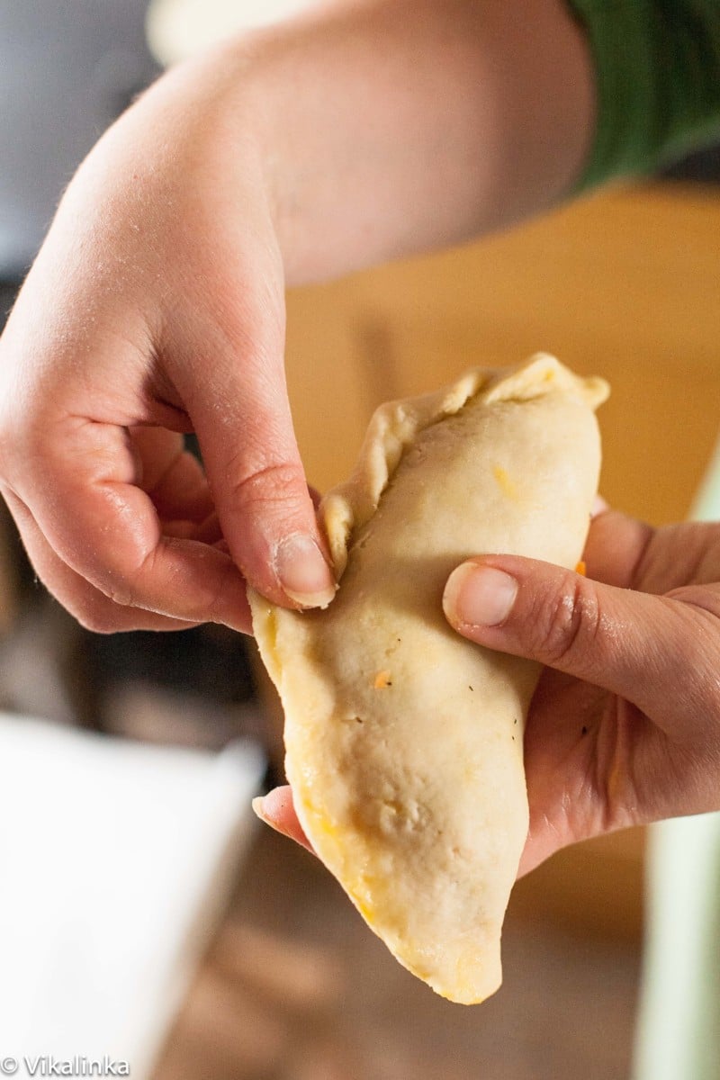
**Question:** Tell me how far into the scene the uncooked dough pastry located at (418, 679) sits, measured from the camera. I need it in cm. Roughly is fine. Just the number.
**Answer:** 27

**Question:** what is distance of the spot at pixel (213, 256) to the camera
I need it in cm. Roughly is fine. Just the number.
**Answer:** 26

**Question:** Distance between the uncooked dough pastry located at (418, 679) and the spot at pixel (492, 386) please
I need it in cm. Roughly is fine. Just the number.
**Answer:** 8

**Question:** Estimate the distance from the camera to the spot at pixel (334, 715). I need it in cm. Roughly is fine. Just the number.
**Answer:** 27

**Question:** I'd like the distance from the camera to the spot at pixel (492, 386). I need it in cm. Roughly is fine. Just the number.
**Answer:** 31

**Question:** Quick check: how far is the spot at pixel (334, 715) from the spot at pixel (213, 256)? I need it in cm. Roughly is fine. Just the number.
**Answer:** 9

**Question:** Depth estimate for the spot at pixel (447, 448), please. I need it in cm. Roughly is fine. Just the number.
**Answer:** 29

